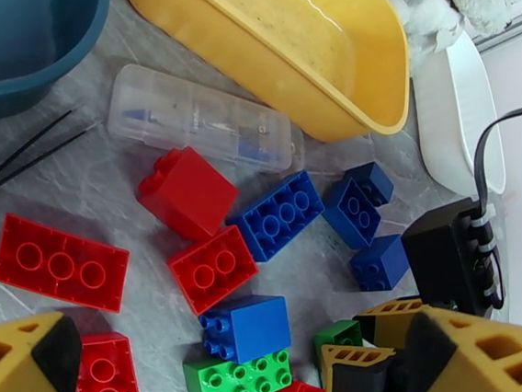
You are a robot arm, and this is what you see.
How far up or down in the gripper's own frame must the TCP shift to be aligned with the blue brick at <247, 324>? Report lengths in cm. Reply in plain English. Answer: The up/down move of the end effector in its own frame that lines it up with the blue brick at <247, 324> is 8.8cm down.
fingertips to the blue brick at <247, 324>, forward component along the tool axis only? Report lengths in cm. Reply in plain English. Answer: Along the tool axis, the blue brick at <247, 324> sits beyond the tool tip by 7.0cm.
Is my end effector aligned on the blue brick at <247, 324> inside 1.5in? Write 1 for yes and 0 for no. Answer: 0
